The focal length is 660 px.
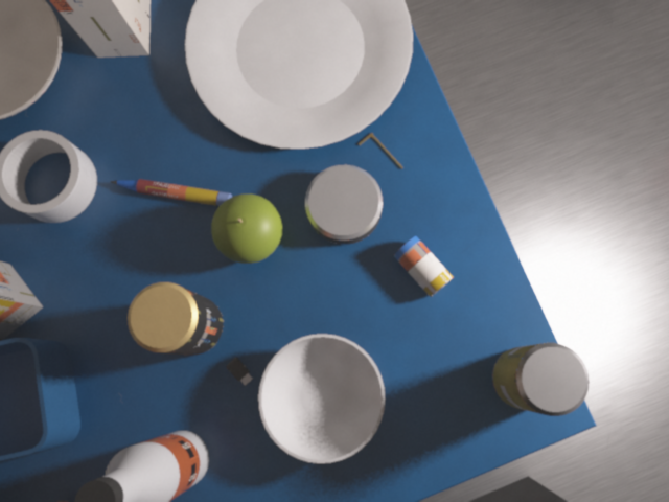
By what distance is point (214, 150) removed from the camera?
77.3 centimetres

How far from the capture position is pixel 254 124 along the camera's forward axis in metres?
0.76

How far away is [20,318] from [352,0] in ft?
1.73

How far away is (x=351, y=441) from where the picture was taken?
68.5cm

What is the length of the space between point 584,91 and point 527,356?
0.99m

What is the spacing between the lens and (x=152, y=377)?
2.392 feet

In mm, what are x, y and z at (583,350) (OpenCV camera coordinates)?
(500, 200, 1310)

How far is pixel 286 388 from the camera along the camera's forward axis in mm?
712

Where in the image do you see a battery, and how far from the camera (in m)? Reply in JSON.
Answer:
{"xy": [422, 266], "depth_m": 0.705}

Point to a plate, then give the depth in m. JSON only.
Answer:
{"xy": [298, 65], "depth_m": 0.783}

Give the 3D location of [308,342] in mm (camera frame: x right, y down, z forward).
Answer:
(-27, 97, 698)

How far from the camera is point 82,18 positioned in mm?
712

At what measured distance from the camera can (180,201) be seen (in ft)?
2.50

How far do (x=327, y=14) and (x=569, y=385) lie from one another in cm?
50.5

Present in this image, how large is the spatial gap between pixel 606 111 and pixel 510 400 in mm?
956

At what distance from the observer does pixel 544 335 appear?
71.8 centimetres
